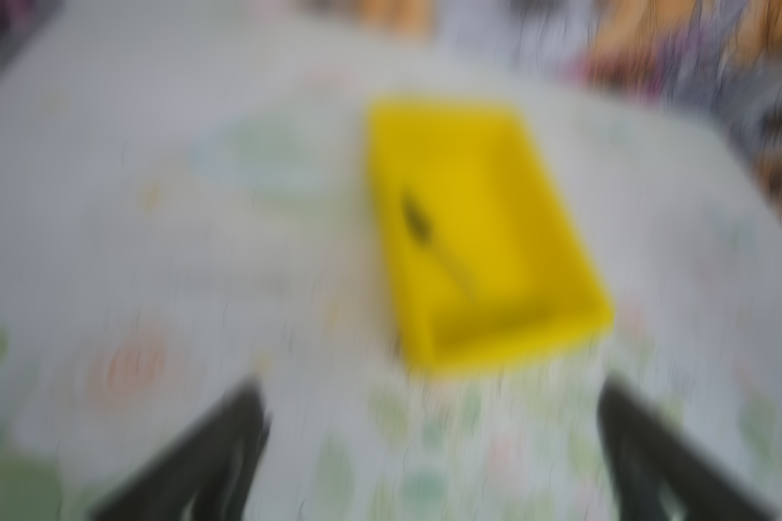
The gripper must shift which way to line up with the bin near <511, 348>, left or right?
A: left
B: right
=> B
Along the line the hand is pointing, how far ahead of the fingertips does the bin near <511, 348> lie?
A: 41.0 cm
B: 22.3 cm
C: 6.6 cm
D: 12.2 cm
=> D
